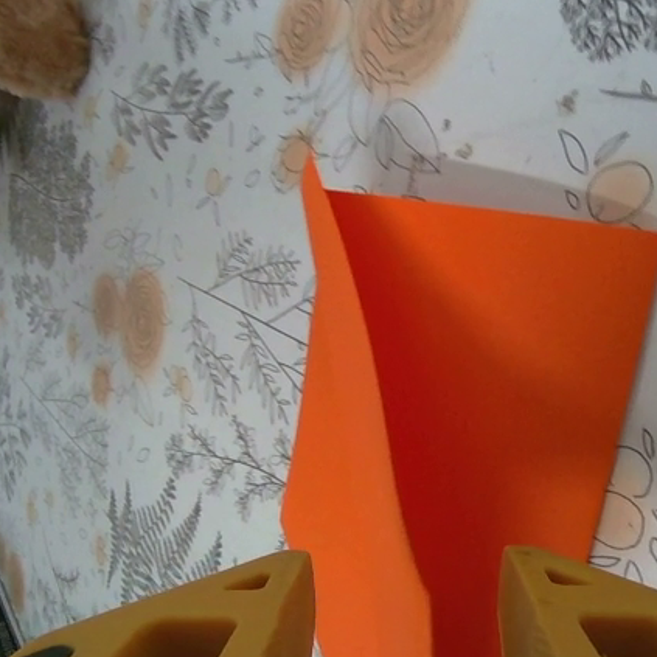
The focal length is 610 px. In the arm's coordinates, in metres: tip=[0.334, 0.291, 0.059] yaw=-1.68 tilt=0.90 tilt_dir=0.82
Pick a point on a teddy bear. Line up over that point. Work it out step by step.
Teddy bear: at (17, 38)
Where the gripper would land: (547, 531)
Offset right in the picture ≈ -0.248 m
Offset up in the picture ≈ 0.183 m
Picture right, in the arm's axes = (cos(yaw), sin(yaw)) = (cos(-1.68), sin(-1.68)) = (-0.109, -0.994)
Picture up, in the arm's axes = (-sin(yaw), cos(yaw)) = (0.994, -0.109)
Move = offset right × picture right + offset up × picture up = -0.248 × (-0.109, -0.994) + 0.183 × (0.994, -0.109) = (0.209, 0.227) m
Target = tip + move = (0.334, 0.291) + (0.209, 0.227) = (0.543, 0.518) m
Distance to move = √(0.209² + 0.227²) = 0.309 m
Lined up before the move (within 0.02 m)? 0.309 ≥ 0.02, so no
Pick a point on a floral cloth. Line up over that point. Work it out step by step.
Floral cloth: at (139, 283)
Where the gripper would land: (547, 531)
Offset right in the picture ≈ -0.200 m
Offset up in the picture ≈ 0.070 m
Picture right, in the arm's axes = (cos(yaw), sin(yaw)) = (cos(-1.68), sin(-1.68)) = (-0.109, -0.994)
Picture up, in the arm's axes = (-sin(yaw), cos(yaw)) = (0.994, -0.109)
Move = offset right × picture right + offset up × picture up = -0.200 × (-0.109, -0.994) + 0.070 × (0.994, -0.109) = (0.091, 0.191) m
Target = tip + move = (0.334, 0.291) + (0.091, 0.191) = (0.425, 0.482) m
Distance to move = √(0.091² + 0.191²) = 0.212 m
Lined up before the move (within 0.02 m)? 0.212 ≥ 0.02, so no
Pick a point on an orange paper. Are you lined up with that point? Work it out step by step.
Orange paper: at (476, 340)
Where the gripper would land: (547, 531)
Offset right in the picture ≈ -0.012 m
Offset up in the picture ≈ 0.038 m
Picture right, in the arm's axes = (cos(yaw), sin(yaw)) = (cos(-1.68), sin(-1.68)) = (-0.109, -0.994)
Picture up, in the arm's axes = (-sin(yaw), cos(yaw)) = (0.994, -0.109)
Move = offset right × picture right + offset up × picture up = -0.012 × (-0.109, -0.994) + 0.038 × (0.994, -0.109) = (0.039, 0.008) m
Target = tip + move = (0.334, 0.291) + (0.039, 0.008) = (0.373, 0.299) m
Distance to move = √(0.039² + 0.008²) = 0.040 m
Lined up (within 0.02 m)? 0.040 ≥ 0.02, so no
